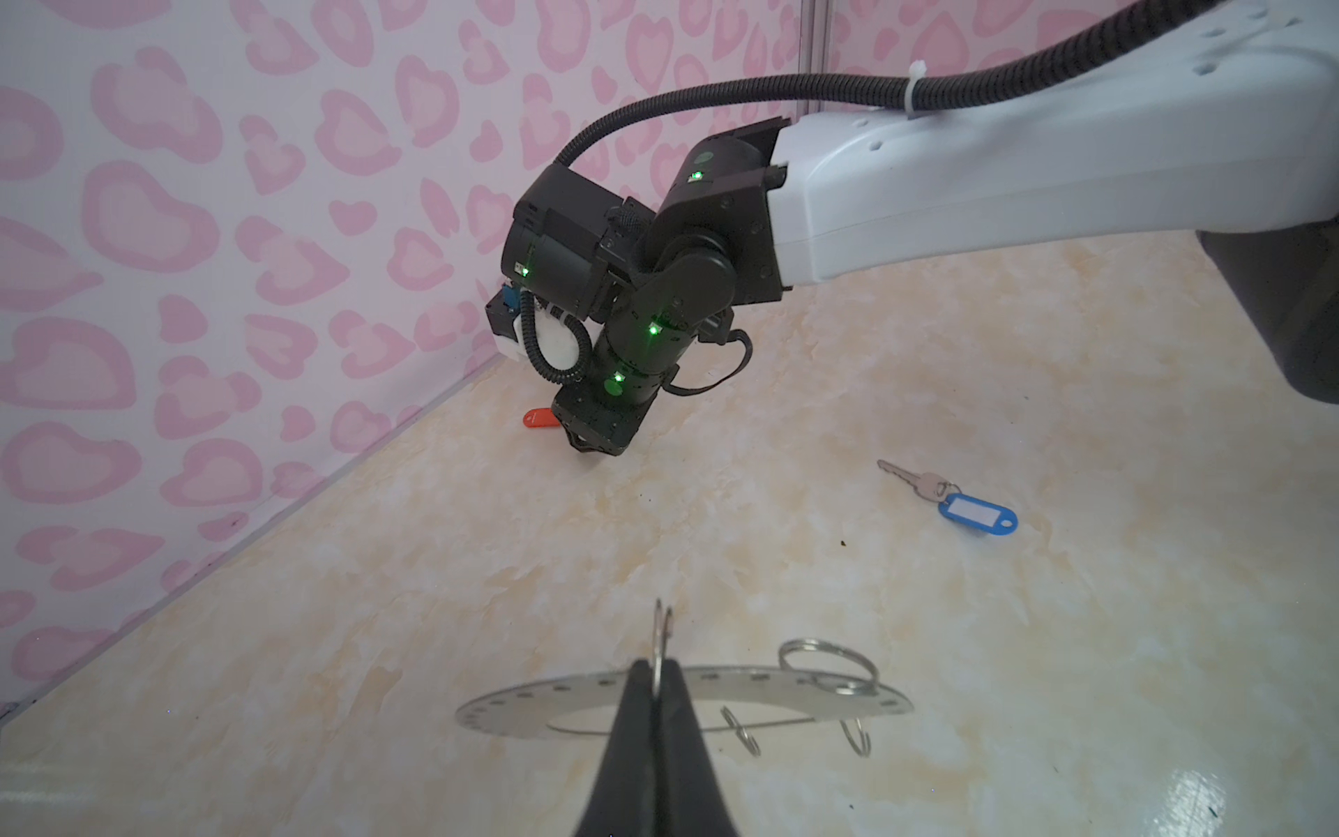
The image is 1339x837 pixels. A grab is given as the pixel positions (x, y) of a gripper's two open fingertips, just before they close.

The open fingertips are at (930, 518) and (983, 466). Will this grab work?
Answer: No

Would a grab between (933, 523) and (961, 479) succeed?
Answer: No

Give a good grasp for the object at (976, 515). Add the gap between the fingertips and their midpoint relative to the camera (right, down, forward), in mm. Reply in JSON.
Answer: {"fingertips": [[979, 475], [988, 571]], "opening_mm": 73, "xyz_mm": [241, 70, 340]}

